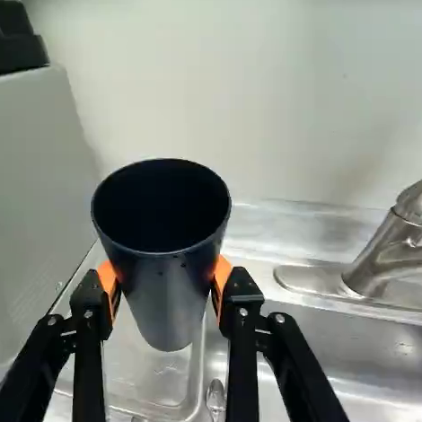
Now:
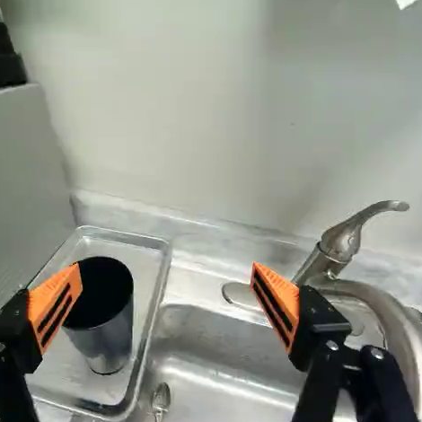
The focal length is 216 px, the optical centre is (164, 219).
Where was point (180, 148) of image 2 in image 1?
[213, 122]
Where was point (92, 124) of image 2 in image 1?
[116, 109]
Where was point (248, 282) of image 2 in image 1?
[302, 264]
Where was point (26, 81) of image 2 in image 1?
[48, 63]
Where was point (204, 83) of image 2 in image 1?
[238, 41]
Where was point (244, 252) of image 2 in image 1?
[294, 232]
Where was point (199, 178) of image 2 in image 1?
[236, 153]
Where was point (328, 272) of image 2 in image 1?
[407, 240]
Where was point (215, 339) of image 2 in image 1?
hidden
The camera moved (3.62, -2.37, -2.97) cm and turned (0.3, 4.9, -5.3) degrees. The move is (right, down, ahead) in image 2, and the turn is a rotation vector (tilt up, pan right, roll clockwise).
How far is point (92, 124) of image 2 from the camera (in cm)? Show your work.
Match in image 1: (116, 109)
Lens distortion: small
Without the rotation = (116, 109) rotated by (-0.3, -4.9, 5.3) degrees = (107, 103)
Shift in y = 103 − 124 = -21 px
Pixels from centre = 103 − 219 = -116 px
Depth = (focal length × move down − pixels from centre × move ahead) / shift = (216 × (-2.37) − (-116) × (-2.97)) / (-21) = (-511.92 − 344.52) / (-21) = -856.44 / (-21) = 40.8 cm
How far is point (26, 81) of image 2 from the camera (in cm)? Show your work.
Match in image 1: (48, 63)
Lens distortion: small
Without the rotation = (48, 63) rotated by (-0.3, -4.9, 5.3) degrees = (39, 46)
Shift in y = 46 − 81 = -35 px
Pixels from centre = 46 − 219 = -173 px
Depth = (focal length × move down − pixels from centre × move ahead) / shift = (216 × (-2.37) − (-173) × (-2.97)) / (-35) = (-511.92 − 513.81) / (-35) = -1025.73 / (-35) = 29.3 cm
